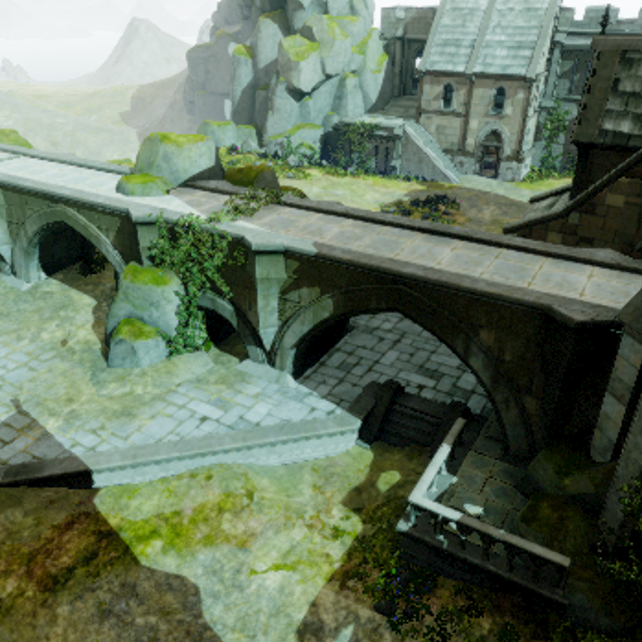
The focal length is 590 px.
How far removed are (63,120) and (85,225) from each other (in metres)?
65.1

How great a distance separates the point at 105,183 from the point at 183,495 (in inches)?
560

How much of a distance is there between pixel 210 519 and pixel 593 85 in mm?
18604

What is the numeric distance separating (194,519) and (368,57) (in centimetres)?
4363

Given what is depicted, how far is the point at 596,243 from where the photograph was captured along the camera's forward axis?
21.0 meters

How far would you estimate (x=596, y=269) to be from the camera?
1691 cm

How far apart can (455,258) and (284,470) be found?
8166 mm

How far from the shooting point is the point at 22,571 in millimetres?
14486

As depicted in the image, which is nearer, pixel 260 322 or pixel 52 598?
pixel 52 598

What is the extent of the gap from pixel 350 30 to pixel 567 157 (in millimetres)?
20367

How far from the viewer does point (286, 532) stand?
15.9 m

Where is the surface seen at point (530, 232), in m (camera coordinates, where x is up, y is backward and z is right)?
(3.28, -22.01, 7.72)

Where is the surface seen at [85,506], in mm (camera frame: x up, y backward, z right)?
(-5187, -16252, -6603)

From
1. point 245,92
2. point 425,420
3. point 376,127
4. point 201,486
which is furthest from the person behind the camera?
point 245,92

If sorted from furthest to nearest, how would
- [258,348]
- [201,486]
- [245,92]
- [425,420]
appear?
[245,92], [258,348], [425,420], [201,486]

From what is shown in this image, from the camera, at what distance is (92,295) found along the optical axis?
25798 millimetres

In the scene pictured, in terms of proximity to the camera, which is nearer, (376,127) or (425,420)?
(425,420)

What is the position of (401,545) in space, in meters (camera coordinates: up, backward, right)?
(-5.75, -15.15, 2.06)

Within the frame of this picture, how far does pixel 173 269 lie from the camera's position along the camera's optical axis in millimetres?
20855

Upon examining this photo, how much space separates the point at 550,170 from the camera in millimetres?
47605

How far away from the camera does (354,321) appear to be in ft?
79.0

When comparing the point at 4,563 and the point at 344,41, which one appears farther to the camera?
the point at 344,41

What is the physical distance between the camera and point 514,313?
50.0ft
